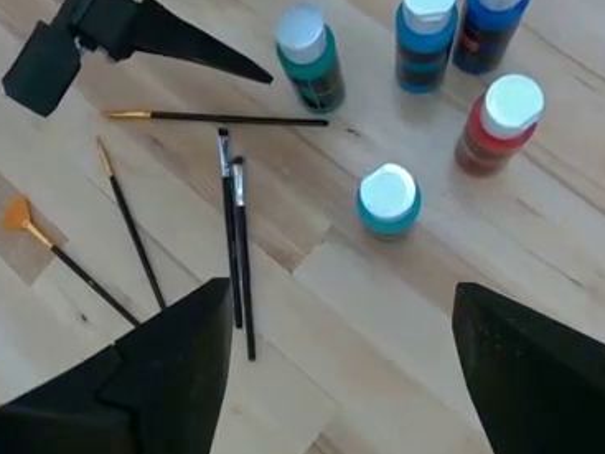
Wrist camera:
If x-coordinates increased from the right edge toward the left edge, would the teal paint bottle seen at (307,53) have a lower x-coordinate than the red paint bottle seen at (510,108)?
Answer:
no
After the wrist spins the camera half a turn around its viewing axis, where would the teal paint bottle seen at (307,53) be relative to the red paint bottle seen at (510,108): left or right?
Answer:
right
